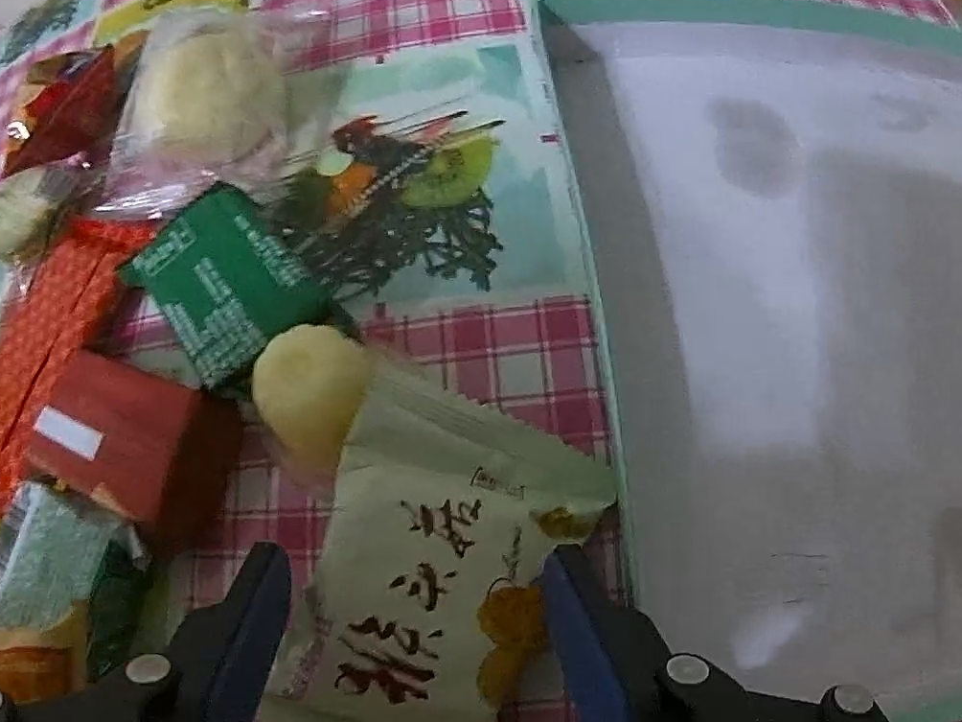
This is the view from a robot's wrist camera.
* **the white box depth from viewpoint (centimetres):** 13
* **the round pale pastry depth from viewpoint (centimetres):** 13
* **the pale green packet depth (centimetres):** 12
